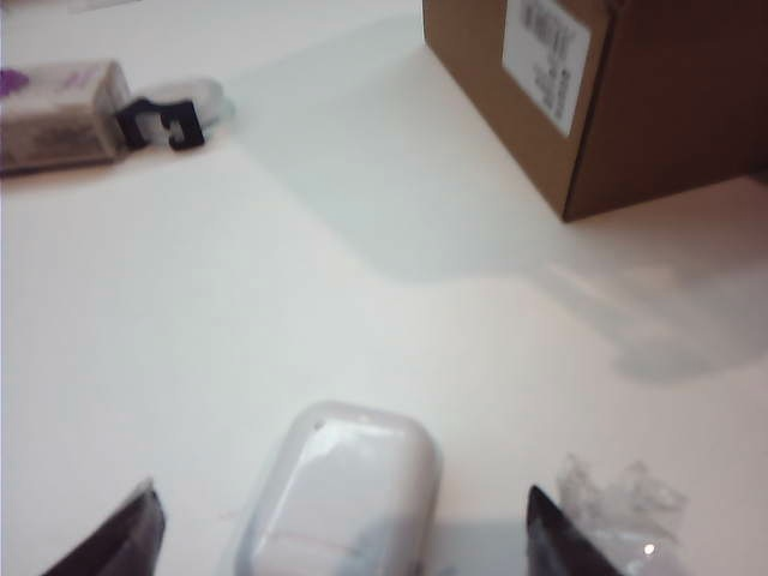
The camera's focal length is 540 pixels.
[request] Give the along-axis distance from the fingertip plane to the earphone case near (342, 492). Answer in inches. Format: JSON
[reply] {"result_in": 1.2}
